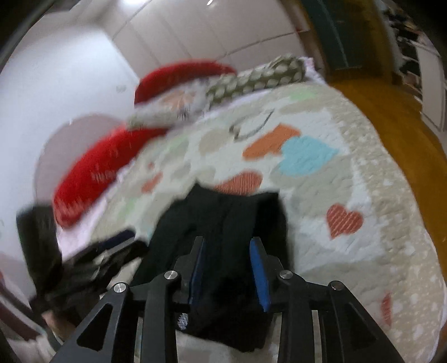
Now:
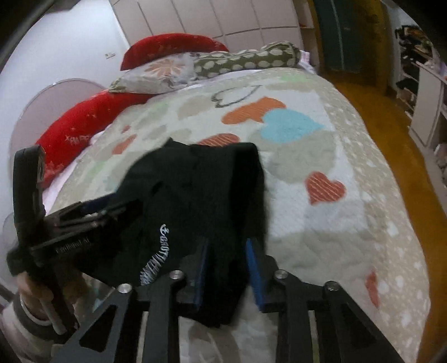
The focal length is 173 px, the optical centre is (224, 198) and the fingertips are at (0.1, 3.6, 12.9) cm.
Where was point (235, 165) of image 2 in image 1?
[259, 213]
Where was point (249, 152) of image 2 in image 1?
[271, 200]
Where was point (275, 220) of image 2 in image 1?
[300, 257]
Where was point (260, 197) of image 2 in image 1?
[282, 235]
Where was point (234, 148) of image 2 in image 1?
[257, 199]
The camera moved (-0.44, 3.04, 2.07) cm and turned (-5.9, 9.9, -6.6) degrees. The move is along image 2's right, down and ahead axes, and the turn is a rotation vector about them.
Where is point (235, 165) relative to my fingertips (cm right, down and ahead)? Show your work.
In image 1: (259, 213)
Lens distortion: small
Without the rotation = (259, 213) rotated by (5.9, -9.9, 6.6) degrees = (228, 197)
Parallax in y = 197 - 165 = 32 px
Pixels from centre = 197 - 198 = -1 px
Depth = (focal length * move down - pixels from centre * move ahead) / parallax = (173 * 3.04 - (-1) * 2.07) / 32 = (525.92 - (-2.07)) / 32 = 527.99 / 32 = 16.5 cm
Right of the camera = (x - centre x) * depth / focal length = (235 - 224) * 16.5 / 173 = 1.0 cm
Down from the camera = (y - centre y) * depth / focal length = (165 - 198) * 16.5 / 173 = -3.1 cm
From the fingertips = (right, down, depth) - fingertips = (1.0, -3.1, 16.5) - (0.1, 3.6, 12.9) = (0.9, -6.7, 3.6) cm
Is that point where the fingertips would close? no
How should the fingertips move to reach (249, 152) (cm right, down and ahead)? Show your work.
In image 1: (271, 200)
Lens distortion: small
Without the rotation = (271, 200) rotated by (5.9, -9.9, 6.6) degrees = (241, 186)
Parallax in y = 186 - 152 = 34 px
Pixels from centre = 186 - 198 = -12 px
Depth = (focal length * move down - pixels from centre * move ahead) / parallax = (173 * 3.04 - (-12) * 2.07) / 34 = (525.92 - (-24.84)) / 34 = 550.76 / 34 = 16.2 cm
Right of the camera: about 2.5 cm
Down from the camera: about -4.4 cm
From the fingertips = (right, down, depth) - fingertips = (2.5, -4.4, 16.2) - (0.1, 3.6, 12.9) = (2.4, -8.0, 3.3) cm
Is that point where the fingertips would close? no
